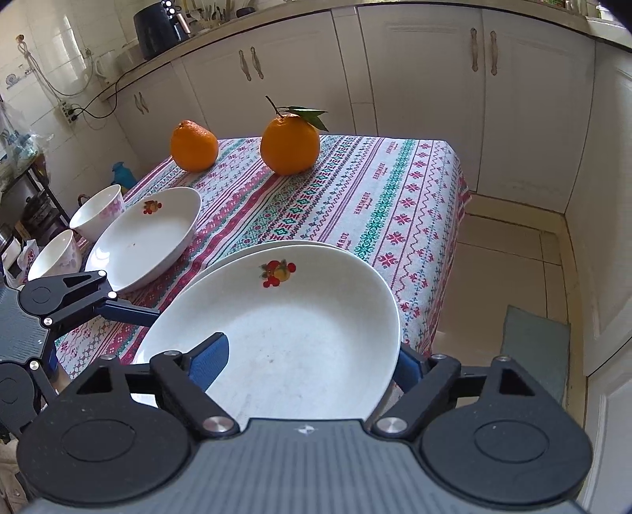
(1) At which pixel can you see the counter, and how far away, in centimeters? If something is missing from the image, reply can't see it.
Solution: (x=395, y=198), 30 cm
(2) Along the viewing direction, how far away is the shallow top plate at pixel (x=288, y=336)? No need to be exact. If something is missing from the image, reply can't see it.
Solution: From where the picture was taken, the shallow top plate at pixel (x=288, y=336) is about 17 cm away.
